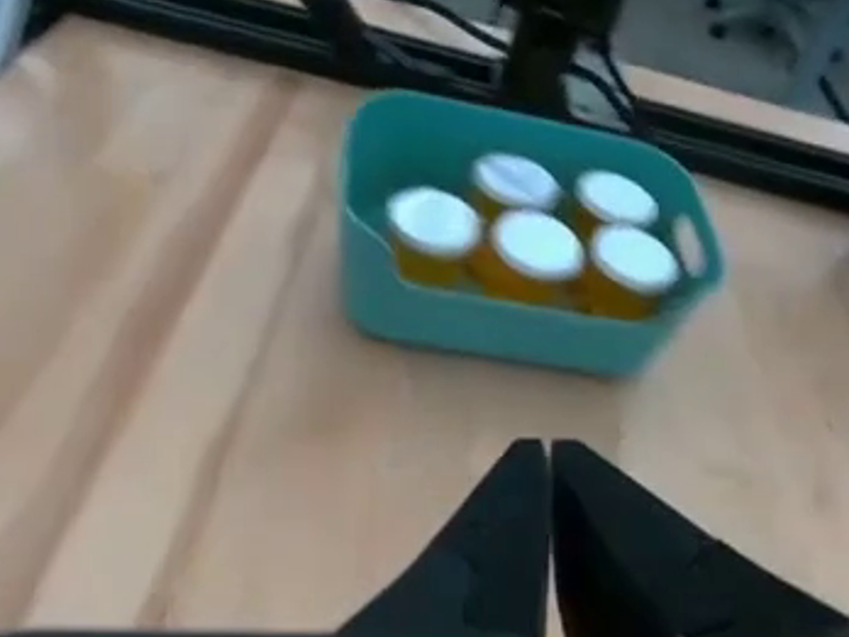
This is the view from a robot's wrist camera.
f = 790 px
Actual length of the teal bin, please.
That's around 21.7 cm.

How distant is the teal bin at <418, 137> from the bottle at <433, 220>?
9.5 cm

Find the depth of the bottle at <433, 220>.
The camera is 39.4 cm from the bottle at <433, 220>.

